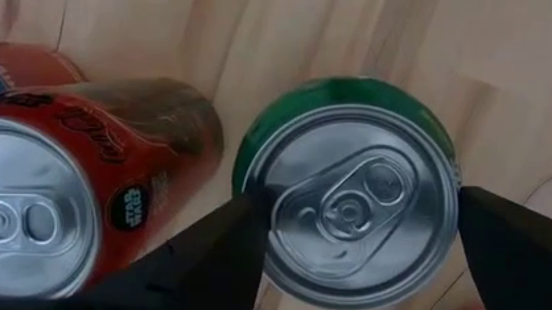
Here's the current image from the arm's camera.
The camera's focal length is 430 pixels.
Is it pixel (215, 190) or pixel (97, 230) that's farther from the camera? -> Pixel (215, 190).
I want to know how far pixel (160, 90) is from the camera. (in centimetres) Round it. -> Around 19 cm.
How far does the camera sit from pixel (453, 90)? (in centimetres) Round it. -> Around 21 cm.
depth from camera for pixel (292, 294)
(in centimetres) Round it. -> Around 11 cm.
how far away is the green soda can at (347, 209) from pixel (453, 90)
(in centimetres) Round it. -> Around 14 cm.
please estimate depth for the green soda can at (347, 209)
(in centimetres) Round it. -> Around 11 cm.
the depth at pixel (321, 119)? (in centimetres) Round it. -> Around 10 cm.
distance from camera to pixel (46, 145)? (in centimetres) Round it. -> Around 11 cm.
